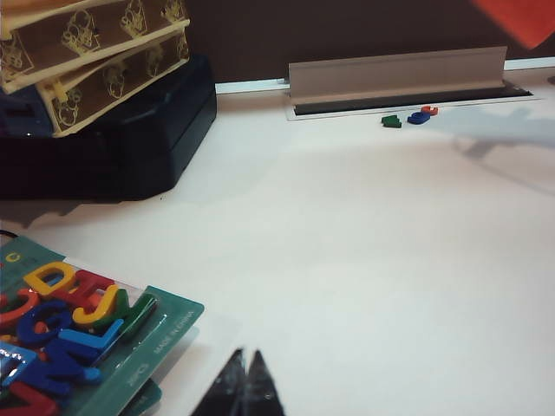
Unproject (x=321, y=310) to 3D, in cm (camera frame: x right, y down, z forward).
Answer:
(2.6, 7.2, 28.1)

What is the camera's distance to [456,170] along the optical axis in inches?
17.16

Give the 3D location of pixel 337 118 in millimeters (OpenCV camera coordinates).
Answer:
(79, -135, 584)

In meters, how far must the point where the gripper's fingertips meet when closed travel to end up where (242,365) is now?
0.166

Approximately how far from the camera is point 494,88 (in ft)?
2.132

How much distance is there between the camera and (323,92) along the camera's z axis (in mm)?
677

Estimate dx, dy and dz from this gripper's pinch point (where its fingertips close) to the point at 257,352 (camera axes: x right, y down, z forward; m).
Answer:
(-0.009, 0.055, 0.160)

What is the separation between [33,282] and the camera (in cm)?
26.2

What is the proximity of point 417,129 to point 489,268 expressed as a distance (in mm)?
275

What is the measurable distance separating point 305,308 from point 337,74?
490 millimetres

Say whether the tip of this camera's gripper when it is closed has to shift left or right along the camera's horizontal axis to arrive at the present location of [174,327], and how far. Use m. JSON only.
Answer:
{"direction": "left", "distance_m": 0.058}

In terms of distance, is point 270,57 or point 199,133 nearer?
point 199,133

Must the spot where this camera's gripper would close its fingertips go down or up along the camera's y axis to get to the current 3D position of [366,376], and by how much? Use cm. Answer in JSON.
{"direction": "down", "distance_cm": 6.2}

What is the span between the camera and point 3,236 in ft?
1.245

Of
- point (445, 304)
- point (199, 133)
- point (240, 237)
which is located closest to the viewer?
point (445, 304)

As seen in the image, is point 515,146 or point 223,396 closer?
point 223,396

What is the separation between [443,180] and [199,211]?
258 mm

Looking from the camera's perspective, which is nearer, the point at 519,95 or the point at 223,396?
the point at 223,396

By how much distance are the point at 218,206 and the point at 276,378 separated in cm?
20.4

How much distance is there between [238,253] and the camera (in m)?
0.339

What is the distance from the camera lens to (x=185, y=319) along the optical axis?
0.246 m

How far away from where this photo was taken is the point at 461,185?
1.336 feet

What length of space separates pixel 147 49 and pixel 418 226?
0.352 m

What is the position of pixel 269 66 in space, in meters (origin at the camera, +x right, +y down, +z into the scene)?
(-0.027, -0.251, 0.693)

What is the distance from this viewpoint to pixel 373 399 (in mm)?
225

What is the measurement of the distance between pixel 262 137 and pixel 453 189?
10.22 inches

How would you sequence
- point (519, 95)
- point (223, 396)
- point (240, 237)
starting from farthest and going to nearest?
point (519, 95) > point (240, 237) > point (223, 396)
